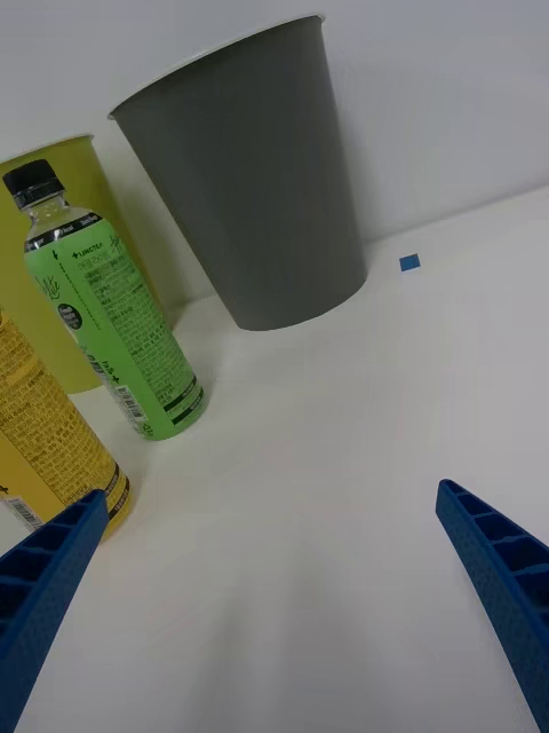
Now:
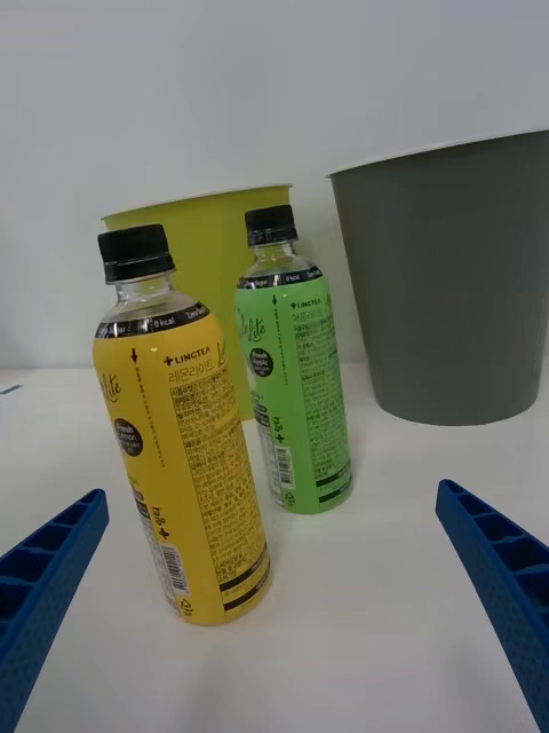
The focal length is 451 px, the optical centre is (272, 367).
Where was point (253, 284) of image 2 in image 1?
[36, 244]
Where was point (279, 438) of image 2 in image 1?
[115, 379]
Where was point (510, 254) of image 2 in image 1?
[289, 153]
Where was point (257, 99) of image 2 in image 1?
[32, 47]
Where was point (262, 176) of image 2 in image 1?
[70, 132]
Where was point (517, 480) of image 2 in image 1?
[340, 354]
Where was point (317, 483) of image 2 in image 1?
[165, 408]
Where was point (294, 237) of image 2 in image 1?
[61, 189]
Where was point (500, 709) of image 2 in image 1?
[298, 530]
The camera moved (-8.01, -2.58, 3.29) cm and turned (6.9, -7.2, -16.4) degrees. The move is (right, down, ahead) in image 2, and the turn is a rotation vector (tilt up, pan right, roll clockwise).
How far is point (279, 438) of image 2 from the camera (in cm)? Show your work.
In image 1: (115, 379)
Lens distortion: small
Without the rotation = (115, 379) rotated by (-6.9, 7.2, 16.4) degrees = (170, 396)
Disparity in x = 170 - 279 = -109 px
Pixels from centre = 170 - 272 = -102 px
Depth = (focal length × move right - pixels from centre × move ahead) / disparity = (451 × (-8.01) - (-102) × 3.29) / (-109) = (-3612.51 - (-335.58)) / (-109) = -3276.93 / (-109) = 30.1 cm
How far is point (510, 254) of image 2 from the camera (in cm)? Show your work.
In image 1: (289, 153)
Lens distortion: small
Without the rotation = (289, 153) rotated by (-6.9, 7.2, 16.4) degrees = (394, 233)
Disparity in x = 394 - 510 = -116 px
Pixels from centre = 394 - 272 = 122 px
Depth = (focal length × move right - pixels from centre × move ahead) / disparity = (451 × (-8.01) - 122 × 3.29) / (-116) = (-3612.51 - 401.38) / (-116) = -4013.89 / (-116) = 34.6 cm
